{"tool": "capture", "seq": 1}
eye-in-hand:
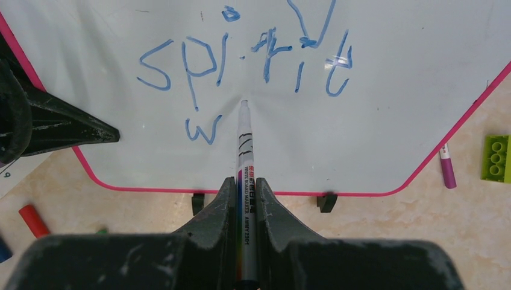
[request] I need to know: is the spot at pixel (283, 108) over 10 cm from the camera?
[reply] Yep
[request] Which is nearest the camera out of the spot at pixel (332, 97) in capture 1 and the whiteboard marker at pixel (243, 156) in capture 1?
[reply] The whiteboard marker at pixel (243, 156) in capture 1
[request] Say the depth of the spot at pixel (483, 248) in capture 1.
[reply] 36.6 cm
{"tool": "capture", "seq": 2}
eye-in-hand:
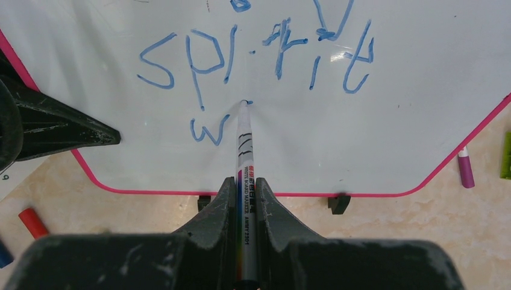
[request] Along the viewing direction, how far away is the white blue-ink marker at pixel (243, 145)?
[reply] 15.8 cm
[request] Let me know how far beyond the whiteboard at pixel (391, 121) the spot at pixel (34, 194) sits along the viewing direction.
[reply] 7.2 cm
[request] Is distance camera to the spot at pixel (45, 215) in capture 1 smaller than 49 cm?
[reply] Yep
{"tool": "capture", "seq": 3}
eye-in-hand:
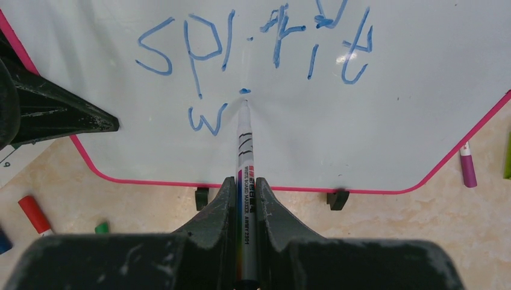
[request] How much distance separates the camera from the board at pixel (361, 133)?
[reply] 22.1 cm
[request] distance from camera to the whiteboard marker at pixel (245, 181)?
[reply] 12.9 cm
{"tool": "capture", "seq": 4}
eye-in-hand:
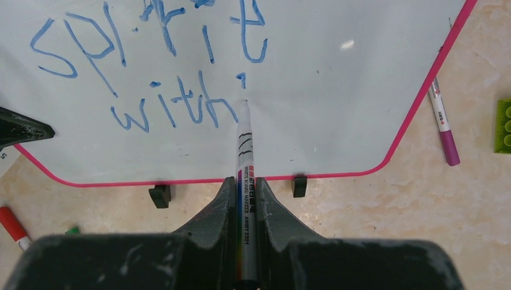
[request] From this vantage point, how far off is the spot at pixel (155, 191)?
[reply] 26.9 cm
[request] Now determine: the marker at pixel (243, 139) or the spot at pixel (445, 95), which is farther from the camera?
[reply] The spot at pixel (445, 95)
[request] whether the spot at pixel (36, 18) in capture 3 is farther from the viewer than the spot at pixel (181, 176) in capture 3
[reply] Nope
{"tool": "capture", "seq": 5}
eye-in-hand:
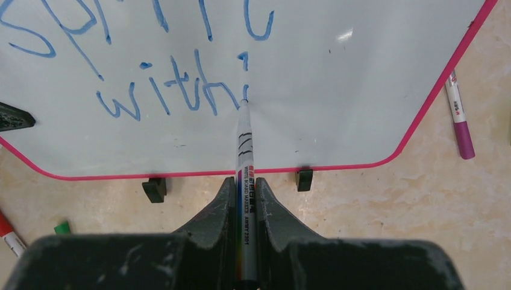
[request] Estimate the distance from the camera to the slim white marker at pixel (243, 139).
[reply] 16.0 cm
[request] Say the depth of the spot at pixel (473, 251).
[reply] 29.6 cm
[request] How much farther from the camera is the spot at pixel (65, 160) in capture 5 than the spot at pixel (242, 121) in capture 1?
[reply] 5.6 cm
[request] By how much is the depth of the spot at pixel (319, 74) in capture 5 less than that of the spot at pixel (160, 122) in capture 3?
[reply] 4.5 cm
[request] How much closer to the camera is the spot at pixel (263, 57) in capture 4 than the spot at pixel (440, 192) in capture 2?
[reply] 16.6 cm
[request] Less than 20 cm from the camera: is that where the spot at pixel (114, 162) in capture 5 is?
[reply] Nope
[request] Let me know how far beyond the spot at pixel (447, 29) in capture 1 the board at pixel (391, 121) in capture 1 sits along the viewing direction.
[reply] 6.0 cm
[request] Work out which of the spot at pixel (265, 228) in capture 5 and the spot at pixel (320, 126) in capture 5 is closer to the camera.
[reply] The spot at pixel (265, 228) in capture 5
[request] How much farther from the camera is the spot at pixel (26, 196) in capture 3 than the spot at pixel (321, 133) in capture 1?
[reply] 5.0 cm
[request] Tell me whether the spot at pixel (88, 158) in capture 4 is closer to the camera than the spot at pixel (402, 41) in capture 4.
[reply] Nope
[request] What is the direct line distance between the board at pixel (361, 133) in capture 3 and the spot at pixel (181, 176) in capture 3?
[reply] 17.8 cm
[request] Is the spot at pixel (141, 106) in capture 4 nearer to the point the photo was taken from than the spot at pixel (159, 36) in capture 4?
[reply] Nope
